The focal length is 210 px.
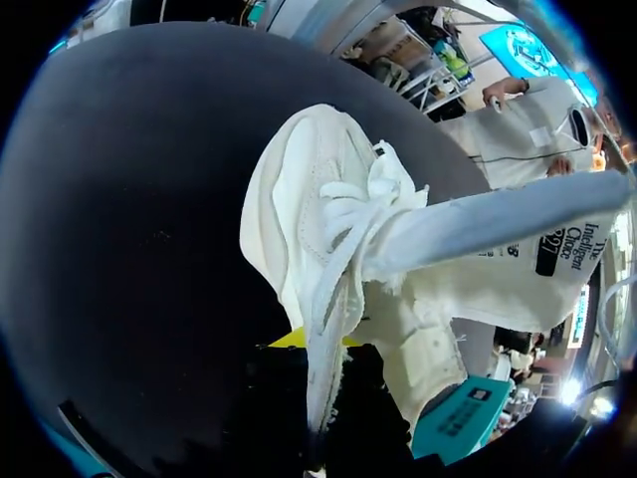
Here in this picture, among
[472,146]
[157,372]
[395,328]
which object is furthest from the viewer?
[472,146]

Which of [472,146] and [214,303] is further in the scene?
[472,146]

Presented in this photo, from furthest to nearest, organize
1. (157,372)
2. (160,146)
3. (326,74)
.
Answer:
(326,74), (160,146), (157,372)

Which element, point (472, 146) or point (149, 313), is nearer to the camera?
point (149, 313)

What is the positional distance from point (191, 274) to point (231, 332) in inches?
2.23

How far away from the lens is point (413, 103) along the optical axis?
1.542 metres

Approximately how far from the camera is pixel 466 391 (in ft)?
1.003

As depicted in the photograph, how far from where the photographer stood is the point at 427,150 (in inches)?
13.45

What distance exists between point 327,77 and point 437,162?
0.269 m

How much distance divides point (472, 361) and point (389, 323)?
22.14 inches

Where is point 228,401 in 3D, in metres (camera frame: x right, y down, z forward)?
(-0.079, 0.142, 0.138)

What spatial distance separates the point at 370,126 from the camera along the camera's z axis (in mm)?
266

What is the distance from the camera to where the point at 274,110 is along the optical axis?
195mm

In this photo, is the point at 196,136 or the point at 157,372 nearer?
the point at 157,372

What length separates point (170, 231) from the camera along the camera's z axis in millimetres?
139

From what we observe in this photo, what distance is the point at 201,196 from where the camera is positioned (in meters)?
0.154

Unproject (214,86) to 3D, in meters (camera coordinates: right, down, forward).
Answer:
(-0.113, -0.174, 0.163)

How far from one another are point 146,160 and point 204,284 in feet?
0.402

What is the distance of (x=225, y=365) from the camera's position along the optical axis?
5.68 inches

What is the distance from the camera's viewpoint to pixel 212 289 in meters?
0.150

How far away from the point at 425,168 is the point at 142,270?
41.7 centimetres

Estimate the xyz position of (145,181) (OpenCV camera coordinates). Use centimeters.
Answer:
(-14.5, -5.3, 12.9)

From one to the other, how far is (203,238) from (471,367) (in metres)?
0.656
